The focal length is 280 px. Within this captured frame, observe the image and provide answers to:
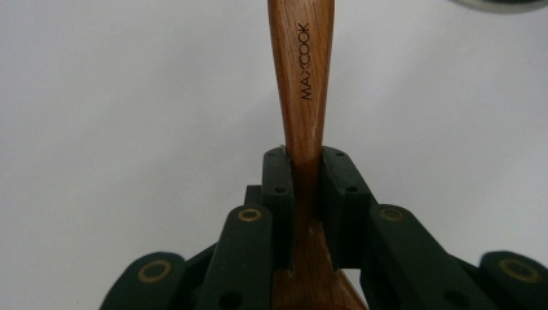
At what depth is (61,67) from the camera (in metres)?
0.17

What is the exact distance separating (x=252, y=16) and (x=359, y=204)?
15.3 cm

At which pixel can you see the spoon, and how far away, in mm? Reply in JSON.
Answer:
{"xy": [304, 78], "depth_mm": 85}

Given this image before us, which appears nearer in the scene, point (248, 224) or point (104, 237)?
point (248, 224)

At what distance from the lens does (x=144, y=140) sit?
16.2 cm

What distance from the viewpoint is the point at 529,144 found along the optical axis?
0.549ft

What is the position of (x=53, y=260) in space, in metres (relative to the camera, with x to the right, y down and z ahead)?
(-0.118, 0.056, 0.149)

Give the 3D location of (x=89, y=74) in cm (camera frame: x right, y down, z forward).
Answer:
(-11.2, -4.9, 16.9)

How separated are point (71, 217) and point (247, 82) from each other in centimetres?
12.5

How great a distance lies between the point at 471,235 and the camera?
156mm

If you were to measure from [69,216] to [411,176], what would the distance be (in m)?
0.19

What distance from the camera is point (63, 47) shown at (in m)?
0.17

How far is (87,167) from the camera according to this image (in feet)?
0.52

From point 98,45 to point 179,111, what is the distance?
0.07 m

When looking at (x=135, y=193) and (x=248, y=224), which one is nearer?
(x=248, y=224)

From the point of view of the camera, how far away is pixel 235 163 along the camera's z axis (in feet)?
0.53

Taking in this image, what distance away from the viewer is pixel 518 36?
181 millimetres

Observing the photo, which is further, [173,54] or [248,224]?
[173,54]
